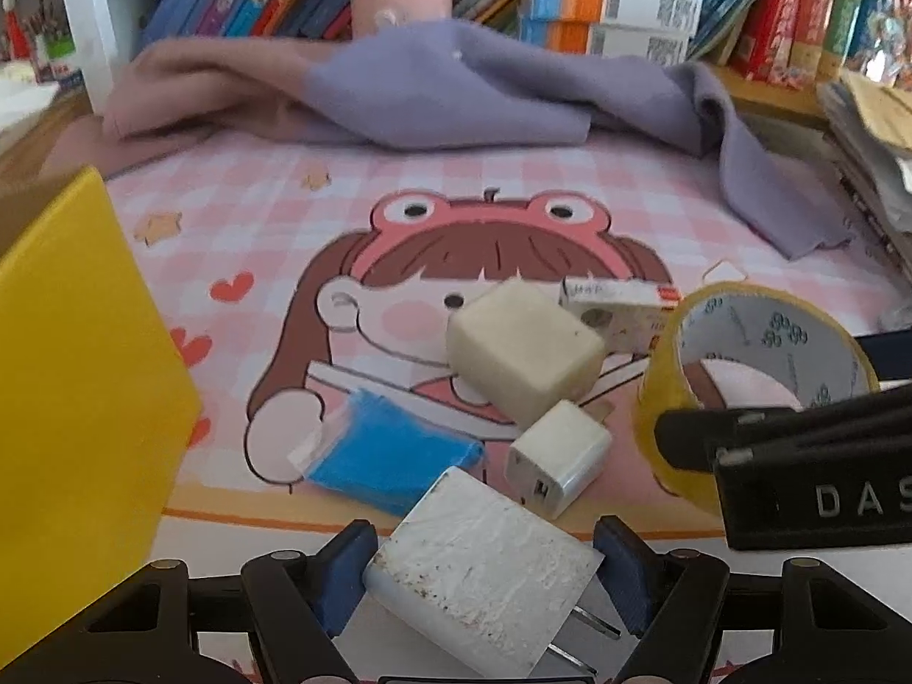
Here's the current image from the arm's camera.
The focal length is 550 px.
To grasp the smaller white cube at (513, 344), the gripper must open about 57 mm.
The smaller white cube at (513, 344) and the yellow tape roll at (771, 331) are 106 mm apart.
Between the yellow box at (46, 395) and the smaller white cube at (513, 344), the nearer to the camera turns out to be the yellow box.
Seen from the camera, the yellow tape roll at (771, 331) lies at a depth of 203 mm.
